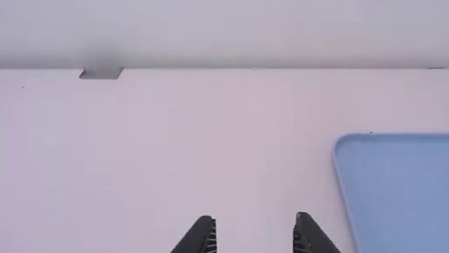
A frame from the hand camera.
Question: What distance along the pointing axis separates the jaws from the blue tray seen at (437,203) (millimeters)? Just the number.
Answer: 211

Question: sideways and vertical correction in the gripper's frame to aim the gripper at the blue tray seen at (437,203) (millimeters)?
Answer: right: 196; down: 177

